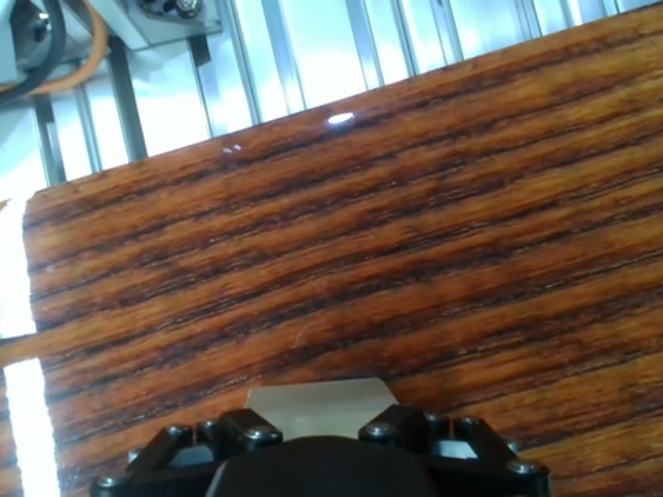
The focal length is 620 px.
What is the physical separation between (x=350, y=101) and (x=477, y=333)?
0.417 ft

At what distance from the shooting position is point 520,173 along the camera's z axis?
0.300 metres

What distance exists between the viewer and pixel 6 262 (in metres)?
0.300

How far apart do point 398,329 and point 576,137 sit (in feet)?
0.413

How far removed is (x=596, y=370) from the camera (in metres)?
0.294

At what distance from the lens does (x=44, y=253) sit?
11.80 inches

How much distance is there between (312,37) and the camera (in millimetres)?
306

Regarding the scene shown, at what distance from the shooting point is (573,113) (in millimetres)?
301

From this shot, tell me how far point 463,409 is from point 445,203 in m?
0.097

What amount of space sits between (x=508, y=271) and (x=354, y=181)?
0.280 ft

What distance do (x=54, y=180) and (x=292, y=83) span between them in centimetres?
12.4

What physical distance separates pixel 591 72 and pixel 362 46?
0.111 m

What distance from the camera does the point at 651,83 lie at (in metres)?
0.301

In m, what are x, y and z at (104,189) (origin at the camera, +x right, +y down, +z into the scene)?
(-0.110, -0.028, 0.301)

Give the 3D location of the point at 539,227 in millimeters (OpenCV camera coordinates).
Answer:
(99, -10, 298)

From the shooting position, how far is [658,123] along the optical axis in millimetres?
300

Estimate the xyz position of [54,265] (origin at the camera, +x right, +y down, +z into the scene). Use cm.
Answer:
(-13.2, 0.8, 29.9)

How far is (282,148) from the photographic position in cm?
30.2
